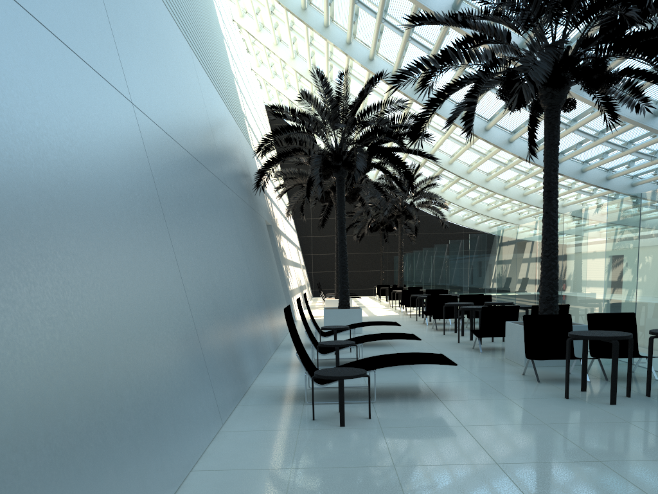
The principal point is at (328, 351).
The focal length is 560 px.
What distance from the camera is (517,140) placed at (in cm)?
2011

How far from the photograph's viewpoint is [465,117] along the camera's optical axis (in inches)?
308

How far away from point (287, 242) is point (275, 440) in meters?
20.8

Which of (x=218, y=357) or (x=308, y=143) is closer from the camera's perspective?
(x=218, y=357)

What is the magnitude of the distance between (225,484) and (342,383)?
1.84 meters

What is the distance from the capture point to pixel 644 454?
4.61 meters

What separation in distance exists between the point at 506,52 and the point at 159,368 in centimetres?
890

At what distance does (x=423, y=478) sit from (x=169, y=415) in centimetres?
199

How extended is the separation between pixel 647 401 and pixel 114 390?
5.83m

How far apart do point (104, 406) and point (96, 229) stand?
50.1 inches

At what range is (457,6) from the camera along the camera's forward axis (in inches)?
538

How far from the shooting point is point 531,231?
43.2 feet

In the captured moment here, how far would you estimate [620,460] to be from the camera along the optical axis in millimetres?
4476

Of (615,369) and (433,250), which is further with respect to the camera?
(433,250)

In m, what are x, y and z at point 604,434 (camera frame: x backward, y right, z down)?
(-5.19, 2.56, 0.77)

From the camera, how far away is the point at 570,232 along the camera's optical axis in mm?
11060

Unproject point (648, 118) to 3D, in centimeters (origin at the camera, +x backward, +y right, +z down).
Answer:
(-1420, 810, -589)

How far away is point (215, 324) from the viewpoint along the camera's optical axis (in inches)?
261

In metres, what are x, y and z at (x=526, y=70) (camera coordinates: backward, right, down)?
(-7.29, 2.57, -3.65)

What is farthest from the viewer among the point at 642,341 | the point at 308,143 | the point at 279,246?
the point at 279,246

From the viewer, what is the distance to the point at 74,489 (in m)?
2.70

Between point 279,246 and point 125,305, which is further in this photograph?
point 279,246

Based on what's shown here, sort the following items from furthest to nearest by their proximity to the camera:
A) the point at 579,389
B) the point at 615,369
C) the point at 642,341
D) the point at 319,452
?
the point at 642,341 > the point at 579,389 > the point at 615,369 > the point at 319,452
